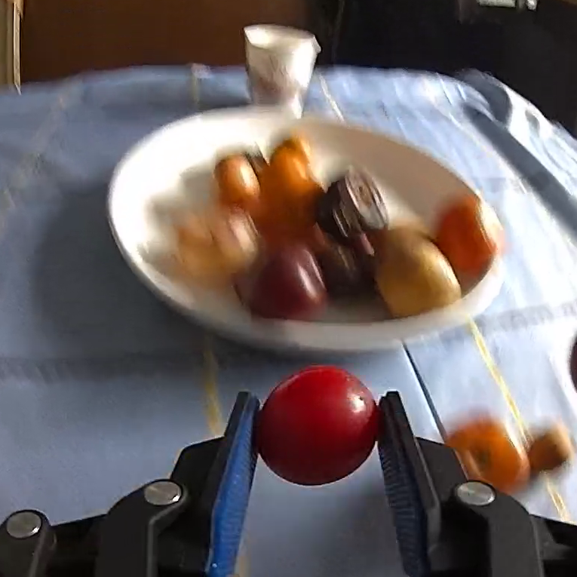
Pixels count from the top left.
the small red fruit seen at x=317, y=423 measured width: 1.3 in
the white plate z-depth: 12.2 in
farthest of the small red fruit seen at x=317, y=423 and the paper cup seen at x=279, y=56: the paper cup
